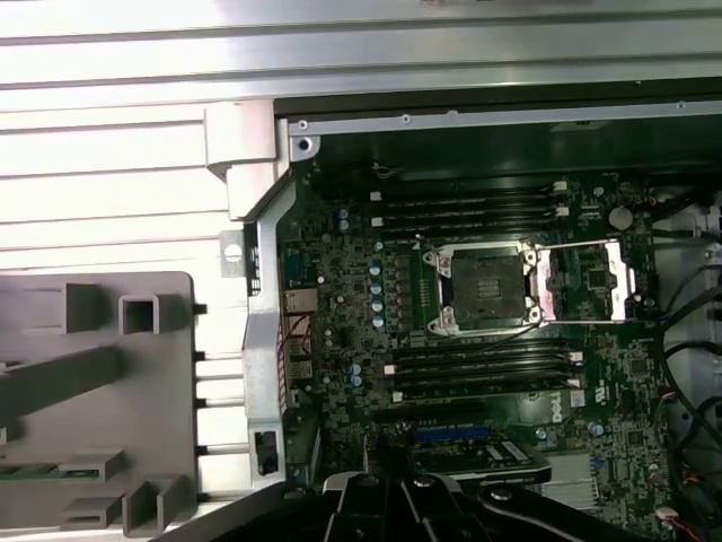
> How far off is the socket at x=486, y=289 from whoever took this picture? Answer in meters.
0.363 m.
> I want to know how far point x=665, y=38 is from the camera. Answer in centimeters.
38.5 cm.
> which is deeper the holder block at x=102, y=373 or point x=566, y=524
The holder block at x=102, y=373.
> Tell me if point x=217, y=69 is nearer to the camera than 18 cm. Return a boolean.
False
